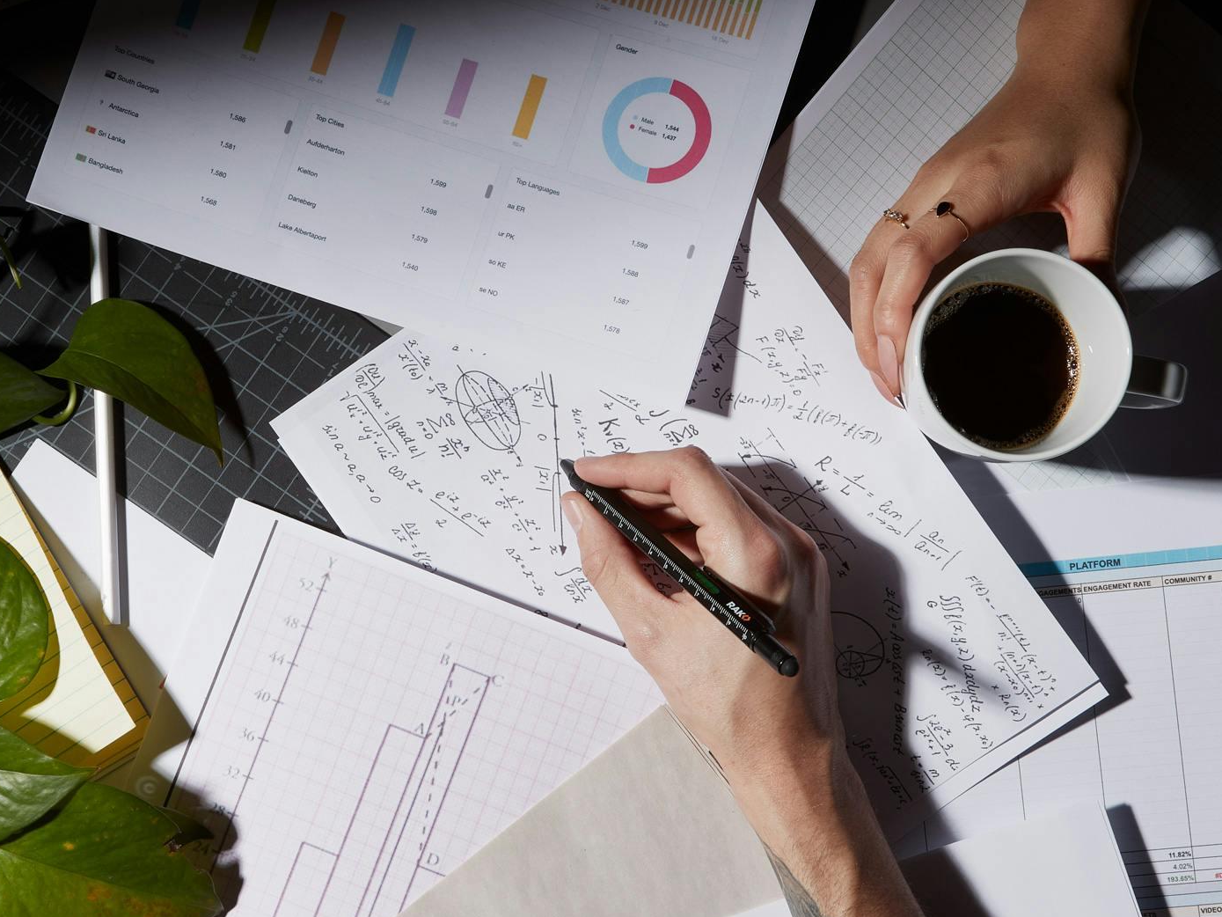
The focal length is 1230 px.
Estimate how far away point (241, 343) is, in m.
0.50
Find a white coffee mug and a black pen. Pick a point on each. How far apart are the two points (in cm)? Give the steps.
White coffee mug: at (1092, 354), depth: about 42.1 cm
Black pen: at (687, 574), depth: about 42.0 cm
Offset in the image plane: about 15.9 cm
Depth offset = 42.1 - 42.0 = 0.1 cm
Total distance = sqrt(offset in the image plane^2 + depth offset^2) = sqrt(15.9^2 + 0.1^2) = 15.9 cm
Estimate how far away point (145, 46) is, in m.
0.49
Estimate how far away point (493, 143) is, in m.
0.49
